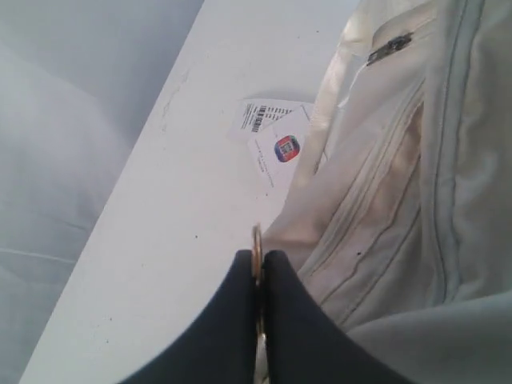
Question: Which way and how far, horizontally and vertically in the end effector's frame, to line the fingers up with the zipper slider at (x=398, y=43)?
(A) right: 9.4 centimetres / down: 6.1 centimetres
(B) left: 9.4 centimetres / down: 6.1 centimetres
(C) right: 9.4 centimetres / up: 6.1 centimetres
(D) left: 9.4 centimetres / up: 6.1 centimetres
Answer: C

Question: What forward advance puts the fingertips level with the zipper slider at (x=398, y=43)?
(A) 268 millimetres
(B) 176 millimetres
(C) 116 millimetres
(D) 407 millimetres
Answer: B

